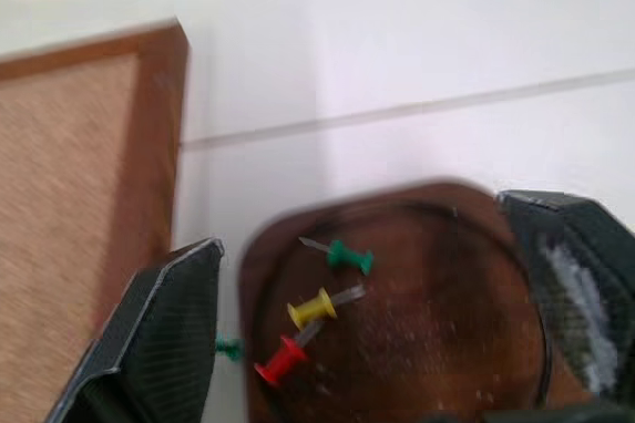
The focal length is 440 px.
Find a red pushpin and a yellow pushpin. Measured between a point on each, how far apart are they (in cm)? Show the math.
Red pushpin: at (292, 353), depth ≈ 14.0 cm
Yellow pushpin: at (319, 308), depth ≈ 14.6 cm
Offset across the image ≈ 1.6 cm
Depth offset = 14.6 - 14.0 = 0.6 cm
Distance = √(offset across the image² + depth offset²) = √(1.6² + 0.6²) = 1.7 cm
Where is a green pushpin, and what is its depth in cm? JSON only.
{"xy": [339, 254], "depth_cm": 15.4}
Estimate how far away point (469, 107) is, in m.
0.183
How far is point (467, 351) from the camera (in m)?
0.136
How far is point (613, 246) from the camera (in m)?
0.067
